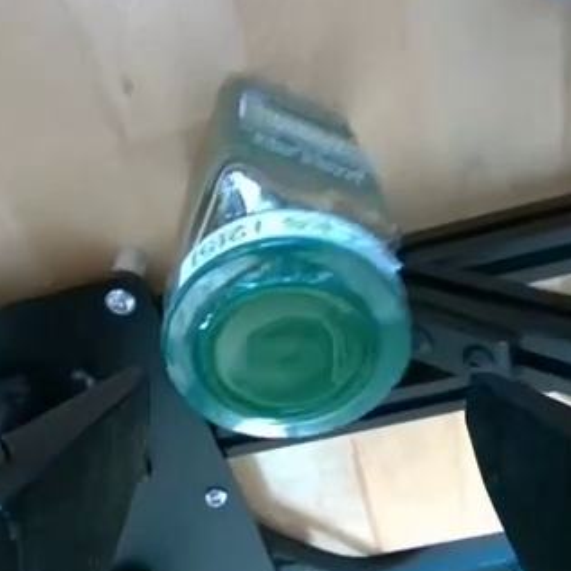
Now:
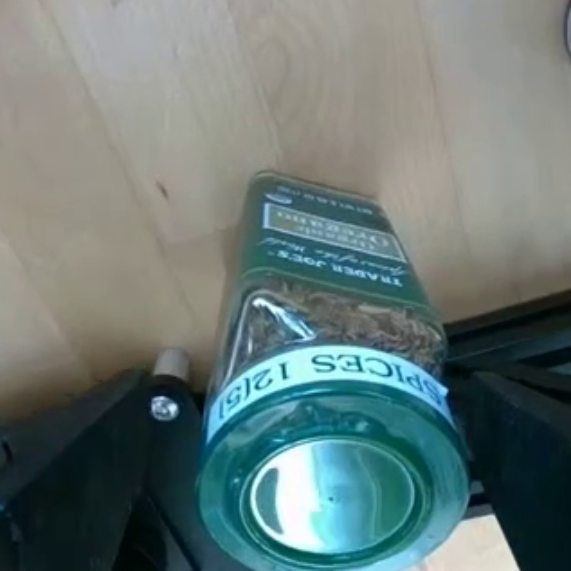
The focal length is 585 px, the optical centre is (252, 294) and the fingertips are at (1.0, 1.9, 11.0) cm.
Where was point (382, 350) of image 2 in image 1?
[345, 220]
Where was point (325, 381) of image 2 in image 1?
[294, 236]
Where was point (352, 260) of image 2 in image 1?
[318, 156]
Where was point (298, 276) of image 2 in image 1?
[268, 162]
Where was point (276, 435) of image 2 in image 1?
[244, 281]
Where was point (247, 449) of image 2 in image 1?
[216, 294]
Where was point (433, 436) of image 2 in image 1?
[383, 294]
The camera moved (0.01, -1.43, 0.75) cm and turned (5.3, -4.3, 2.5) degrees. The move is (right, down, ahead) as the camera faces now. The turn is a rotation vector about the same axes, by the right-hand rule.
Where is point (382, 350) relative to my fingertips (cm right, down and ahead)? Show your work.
Match in image 1: (345, 220)
Lens distortion: small
Without the rotation = (345, 220) rotated by (-5.3, 4.3, -2.5) degrees = (388, 269)
Parallax in y = 269 - 350 = -81 px
Pixels from centre = 269 - 294 = -25 px
Depth = (focal length · move down - pixels from centre · move ahead) / parallax = (585 · (-1.43) - (-25) · 0.75) / (-81) = (-836.55 - (-18.75)) / (-81) = -817.8 / (-81) = 10.1 cm
Right of the camera = (x - centre x) · depth / focal length = (382 - 252) · 10.1 / 585 = 2.2 cm
Down from the camera = (y - centre y) · depth / focal length = (350 - 294) · 10.1 / 585 = 1.0 cm
From the fingertips = (right, down, depth) - fingertips = (2.2, 1.0, 10.1) - (1.0, 1.9, 11.0) = (1.2, -0.9, -0.9) cm
Between the fingers? maybe
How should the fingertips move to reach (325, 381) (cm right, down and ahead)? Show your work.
Match in image 1: (294, 236)
Lens distortion: small
Without the rotation = (294, 236) rotated by (-5.3, 4.3, -2.5) degrees = (337, 287)
Parallax in y = 287 - 381 = -94 px
Pixels from centre = 287 - 294 = -7 px
Depth = (focal length · move down - pixels from centre · move ahead) / parallax = (585 · (-1.43) - (-7) · 0.75) / (-94) = (-836.55 - (-5.25)) / (-94) = -831.3 / (-94) = 8.8 cm
Right of the camera = (x - centre x) · depth / focal length = (325 - 252) · 8.8 / 585 = 1.1 cm
Down from the camera = (y - centre y) · depth / focal length = (381 - 294) · 8.8 / 585 = 1.3 cm
From the fingertips = (right, down, depth) - fingertips = (1.1, 1.3, 8.8) - (1.0, 1.9, 11.0) = (0.1, -0.6, -2.2) cm
Between the fingers? maybe
